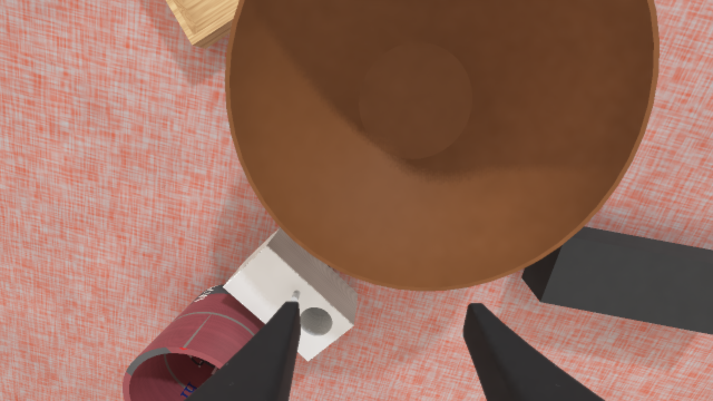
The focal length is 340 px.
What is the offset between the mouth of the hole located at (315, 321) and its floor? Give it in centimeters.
2.2
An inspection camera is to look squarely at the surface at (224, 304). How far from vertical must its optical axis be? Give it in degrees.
88
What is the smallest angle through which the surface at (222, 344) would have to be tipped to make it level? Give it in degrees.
89
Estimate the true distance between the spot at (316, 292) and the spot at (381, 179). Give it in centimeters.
7.8
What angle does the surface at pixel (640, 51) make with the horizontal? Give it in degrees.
79
